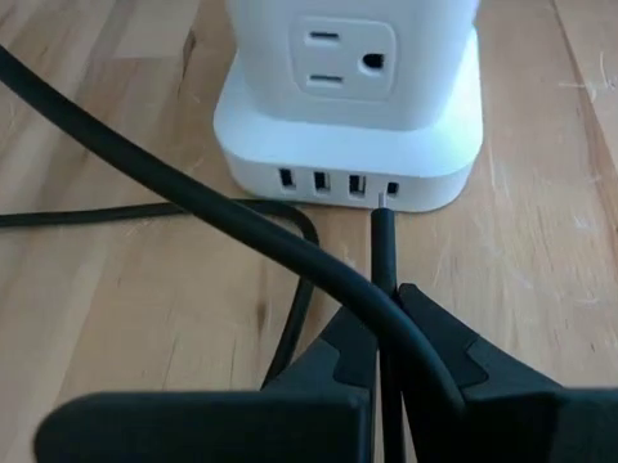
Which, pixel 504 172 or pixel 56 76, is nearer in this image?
pixel 504 172

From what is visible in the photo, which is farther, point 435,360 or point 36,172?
point 36,172

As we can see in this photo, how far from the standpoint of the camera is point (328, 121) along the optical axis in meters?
0.12

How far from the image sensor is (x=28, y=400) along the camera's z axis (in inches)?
4.93

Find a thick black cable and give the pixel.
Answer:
(191, 184)

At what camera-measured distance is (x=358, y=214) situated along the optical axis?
5.50 inches

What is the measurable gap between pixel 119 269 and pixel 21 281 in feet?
0.11

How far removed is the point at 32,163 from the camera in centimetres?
17.3

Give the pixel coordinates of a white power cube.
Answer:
(354, 116)

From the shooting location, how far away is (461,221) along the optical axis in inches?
5.23

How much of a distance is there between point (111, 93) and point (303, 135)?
11.0 centimetres

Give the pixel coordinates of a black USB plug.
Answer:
(383,257)

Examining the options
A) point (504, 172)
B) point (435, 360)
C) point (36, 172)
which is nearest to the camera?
point (435, 360)

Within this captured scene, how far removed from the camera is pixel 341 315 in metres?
0.08

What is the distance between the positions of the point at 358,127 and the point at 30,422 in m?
0.12

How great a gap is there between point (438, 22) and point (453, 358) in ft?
0.23

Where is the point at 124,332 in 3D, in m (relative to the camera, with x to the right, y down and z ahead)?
(-0.055, 0.031, 0.131)

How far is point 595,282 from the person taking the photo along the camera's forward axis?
11.6 cm

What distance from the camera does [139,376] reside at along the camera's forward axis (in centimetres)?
12.4

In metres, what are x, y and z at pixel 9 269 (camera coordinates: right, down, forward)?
(-0.100, 0.013, 0.149)
